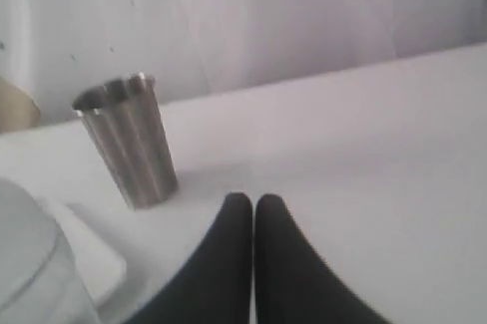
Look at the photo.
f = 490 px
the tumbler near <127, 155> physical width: 7.3 centimetres
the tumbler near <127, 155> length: 15.6 centimetres
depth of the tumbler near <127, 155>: 52.7 centimetres
